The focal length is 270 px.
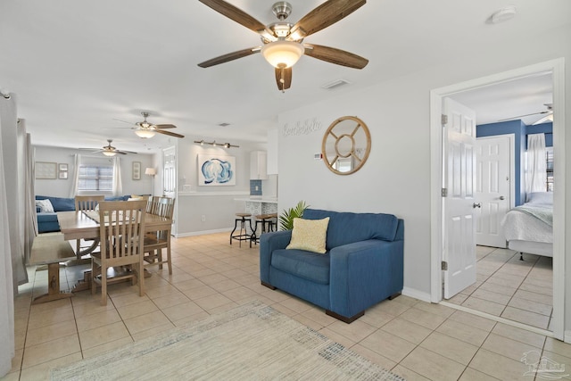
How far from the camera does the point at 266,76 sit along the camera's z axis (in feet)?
10.2

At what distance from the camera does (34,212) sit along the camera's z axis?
13.8 ft

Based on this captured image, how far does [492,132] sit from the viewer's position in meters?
5.38

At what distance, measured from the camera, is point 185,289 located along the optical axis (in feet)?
10.7

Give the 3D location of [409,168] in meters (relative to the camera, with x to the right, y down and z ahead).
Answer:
(1.37, -0.25, 3.04)

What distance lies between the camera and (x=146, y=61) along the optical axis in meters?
2.70

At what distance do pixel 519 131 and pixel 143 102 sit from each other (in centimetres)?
652

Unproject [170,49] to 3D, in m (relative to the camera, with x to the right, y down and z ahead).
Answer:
(-1.03, -1.27, 2.47)

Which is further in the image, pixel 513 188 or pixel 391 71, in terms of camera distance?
pixel 513 188

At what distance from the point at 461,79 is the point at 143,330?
12.2ft

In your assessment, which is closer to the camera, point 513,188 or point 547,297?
point 547,297

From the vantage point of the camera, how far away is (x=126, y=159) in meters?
9.56

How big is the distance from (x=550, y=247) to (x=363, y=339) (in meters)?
3.76

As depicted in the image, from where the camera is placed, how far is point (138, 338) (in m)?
2.21

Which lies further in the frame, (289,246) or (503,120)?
(503,120)

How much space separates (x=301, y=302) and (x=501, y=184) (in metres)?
4.80

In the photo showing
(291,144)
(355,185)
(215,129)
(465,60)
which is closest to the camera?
(465,60)

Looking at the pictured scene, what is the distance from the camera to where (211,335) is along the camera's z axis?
2234 millimetres

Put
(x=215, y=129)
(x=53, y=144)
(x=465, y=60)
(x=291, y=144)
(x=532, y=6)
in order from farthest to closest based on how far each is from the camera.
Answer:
1. (x=53, y=144)
2. (x=215, y=129)
3. (x=291, y=144)
4. (x=465, y=60)
5. (x=532, y=6)

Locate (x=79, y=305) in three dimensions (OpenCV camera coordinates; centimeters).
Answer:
(-211, 118, 282)

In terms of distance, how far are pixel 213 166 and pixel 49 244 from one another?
4017 mm

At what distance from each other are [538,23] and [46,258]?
194 inches

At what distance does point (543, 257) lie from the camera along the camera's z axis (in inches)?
183
